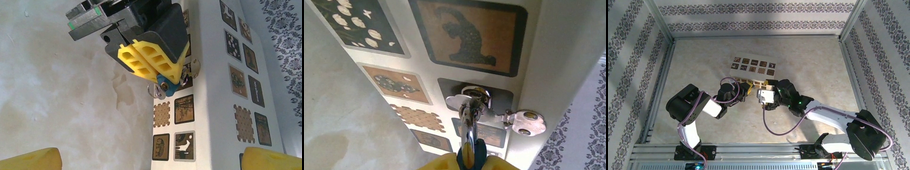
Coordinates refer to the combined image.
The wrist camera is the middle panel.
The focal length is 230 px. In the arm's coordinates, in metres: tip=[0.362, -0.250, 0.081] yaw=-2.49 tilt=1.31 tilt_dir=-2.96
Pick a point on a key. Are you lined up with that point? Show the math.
Key: pixel (469, 134)
Spot straight below the gripper: (335, 127)
Error right in the image ≈ 0.005 m
Error up in the image ≈ 0.020 m (measured in the arm's xy plane; from this camera angle, the point appears below the landing spot)
Image right, in the arm's axes = (cos(yaw), sin(yaw)) = (cos(-2.49), sin(-2.49)) = (-0.795, -0.606)
Image up, in the arm's axes = (-sin(yaw), cos(yaw)) = (0.606, -0.795)
Move = error right × image right + error up × image up = 0.005 × (-0.795, -0.606) + 0.020 × (0.606, -0.795) = (0.008, -0.019) m
Target = tip + move = (0.362, -0.250) + (0.008, -0.019) = (0.370, -0.269) m
Distance to move = √(0.008² + (-0.019)²) = 0.021 m
Lined up (within 0.02 m)? 0.021 ≥ 0.02, so no
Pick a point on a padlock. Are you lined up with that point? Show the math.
Padlock: pixel (468, 113)
Spot straight below the gripper: (335, 127)
Error right in the image ≈ 0.012 m
Error up in the image ≈ 0.022 m
Image right, in the arm's axes = (cos(yaw), sin(yaw)) = (cos(-2.49), sin(-2.49)) = (-0.795, -0.606)
Image up, in the arm's axes = (-sin(yaw), cos(yaw)) = (0.606, -0.795)
Move = error right × image right + error up × image up = 0.012 × (-0.795, -0.606) + 0.022 × (0.606, -0.795) = (0.004, -0.025) m
Target = tip + move = (0.362, -0.250) + (0.004, -0.025) = (0.366, -0.275) m
Distance to move = √(0.004² + (-0.025)²) = 0.025 m
Lined up (within 0.02 m)? 0.025 ≥ 0.02, so no
